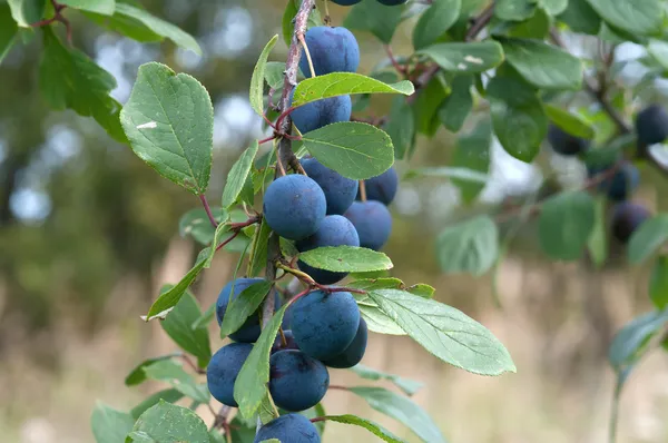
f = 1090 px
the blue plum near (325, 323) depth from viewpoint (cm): 31.8
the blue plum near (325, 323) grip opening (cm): 2.0
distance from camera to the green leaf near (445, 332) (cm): 30.2
